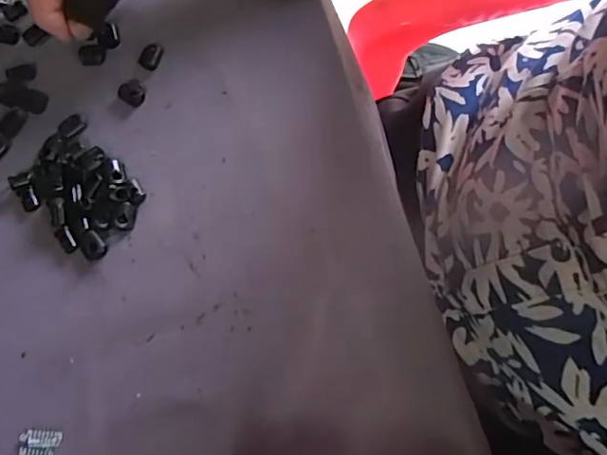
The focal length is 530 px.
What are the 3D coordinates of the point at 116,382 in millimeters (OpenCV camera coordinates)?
(-93, 75, 271)

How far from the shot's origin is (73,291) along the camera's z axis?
0.921 ft

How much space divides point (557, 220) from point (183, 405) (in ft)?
0.680

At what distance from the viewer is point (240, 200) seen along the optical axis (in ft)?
0.969

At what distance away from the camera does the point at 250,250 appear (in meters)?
0.289

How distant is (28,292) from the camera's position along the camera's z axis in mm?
280

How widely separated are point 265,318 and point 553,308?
0.149 metres

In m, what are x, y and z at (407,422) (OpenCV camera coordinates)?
(0.049, 0.092, 0.275)

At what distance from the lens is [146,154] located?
30.2cm

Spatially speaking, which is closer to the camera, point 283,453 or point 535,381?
point 283,453

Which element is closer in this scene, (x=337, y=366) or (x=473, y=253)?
(x=337, y=366)

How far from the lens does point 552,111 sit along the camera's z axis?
29.1 cm

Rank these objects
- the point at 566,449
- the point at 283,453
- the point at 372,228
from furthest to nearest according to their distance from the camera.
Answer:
the point at 566,449 > the point at 372,228 > the point at 283,453

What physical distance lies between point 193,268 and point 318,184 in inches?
3.24

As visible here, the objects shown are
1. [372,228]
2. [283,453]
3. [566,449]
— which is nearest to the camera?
[283,453]

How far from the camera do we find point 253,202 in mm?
295

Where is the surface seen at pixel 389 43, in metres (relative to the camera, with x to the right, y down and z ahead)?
(0.064, -0.138, 0.384)

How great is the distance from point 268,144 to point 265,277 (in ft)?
0.249

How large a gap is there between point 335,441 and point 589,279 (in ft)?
0.472

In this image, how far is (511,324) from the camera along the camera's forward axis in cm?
30.9

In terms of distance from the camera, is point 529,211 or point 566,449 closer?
point 529,211

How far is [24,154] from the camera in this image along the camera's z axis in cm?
29.9

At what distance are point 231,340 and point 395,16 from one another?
0.817 feet
